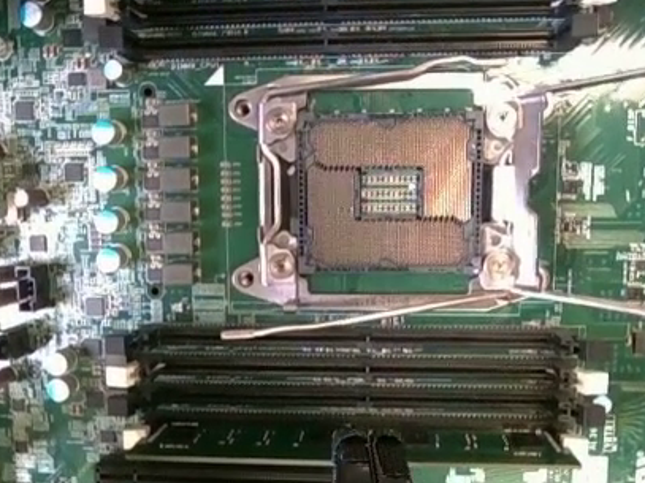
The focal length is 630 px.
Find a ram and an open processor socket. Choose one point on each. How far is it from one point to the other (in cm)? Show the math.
Ram: pixel (293, 441), depth: about 19.9 cm
Open processor socket: pixel (387, 193), depth: about 20.2 cm
Offset in the image plane: about 8.5 cm
Depth offset = 20.2 - 19.9 = 0.3 cm
Straight-line distance = sqrt(offset in the image plane^2 + depth offset^2) = sqrt(8.5^2 + 0.3^2) = 8.5 cm
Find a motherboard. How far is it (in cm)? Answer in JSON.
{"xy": [612, 200], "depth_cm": 19.7}
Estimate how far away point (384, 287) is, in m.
0.205
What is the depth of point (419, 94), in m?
0.198
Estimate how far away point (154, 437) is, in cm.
20.0
